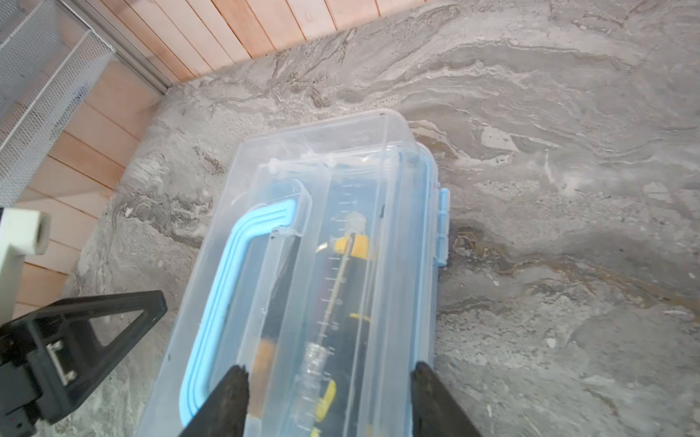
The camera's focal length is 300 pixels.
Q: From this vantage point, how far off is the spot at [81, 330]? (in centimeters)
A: 21.0
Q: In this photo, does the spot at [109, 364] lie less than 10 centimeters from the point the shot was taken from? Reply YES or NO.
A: NO
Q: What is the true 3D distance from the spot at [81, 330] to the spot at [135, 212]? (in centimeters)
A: 35.9
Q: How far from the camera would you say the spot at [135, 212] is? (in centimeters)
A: 50.6
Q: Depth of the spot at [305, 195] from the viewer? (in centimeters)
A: 18.8
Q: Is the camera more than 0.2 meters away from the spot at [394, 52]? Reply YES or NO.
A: YES
